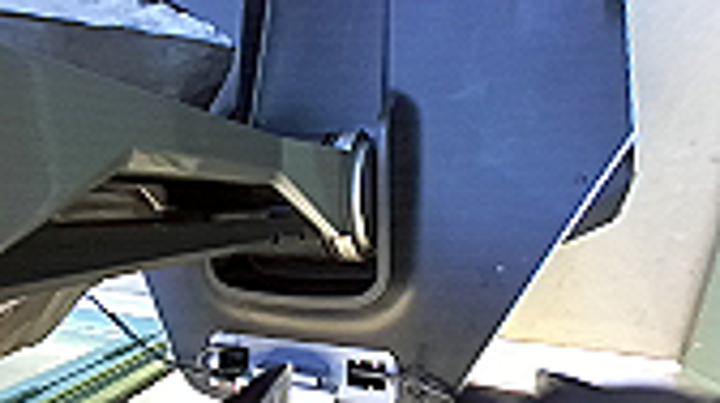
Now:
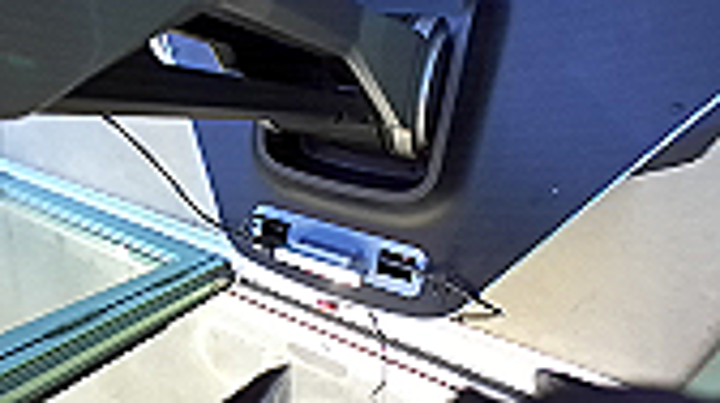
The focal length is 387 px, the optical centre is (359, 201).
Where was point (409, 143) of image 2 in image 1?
[353, 249]
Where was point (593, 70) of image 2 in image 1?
[504, 157]
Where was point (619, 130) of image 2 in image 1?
[540, 205]
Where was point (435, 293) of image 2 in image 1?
[411, 397]
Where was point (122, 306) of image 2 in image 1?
out of view
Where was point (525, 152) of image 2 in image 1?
[464, 238]
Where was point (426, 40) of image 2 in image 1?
[350, 152]
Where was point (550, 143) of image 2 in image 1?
[484, 226]
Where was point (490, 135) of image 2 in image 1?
[429, 227]
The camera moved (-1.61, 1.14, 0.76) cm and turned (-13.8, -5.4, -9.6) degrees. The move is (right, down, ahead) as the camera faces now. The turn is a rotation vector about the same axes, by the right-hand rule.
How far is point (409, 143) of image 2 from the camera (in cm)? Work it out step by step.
Match in image 1: (353, 249)
Lens distortion: small
With the camera's turn undone = (353, 249) rotated by (13.8, 5.4, 9.6) degrees = (389, 157)
Disparity in x = 389 - 409 = -20 px
Pixels from centre = 389 - 359 = 30 px
Depth = (focal length × move right - pixels from centre × move ahead) / disparity = (387 × (-1.61) - 30 × 0.76) / (-20) = (-623.07 - 22.8) / (-20) = -645.87 / (-20) = 32.3 cm
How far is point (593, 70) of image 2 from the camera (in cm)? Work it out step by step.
Match in image 1: (504, 157)
Lens distortion: small
With the camera's turn undone = (504, 157) rotated by (13.8, 5.4, 9.6) degrees = (570, 86)
Disparity in x = 570 - 593 = -23 px
Pixels from centre = 570 - 359 = 211 px
Depth = (focal length × move right - pixels from centre × move ahead) / disparity = (387 × (-1.61) - 211 × 0.76) / (-23) = (-623.07 - 160.36) / (-23) = -783.43 / (-23) = 34.1 cm
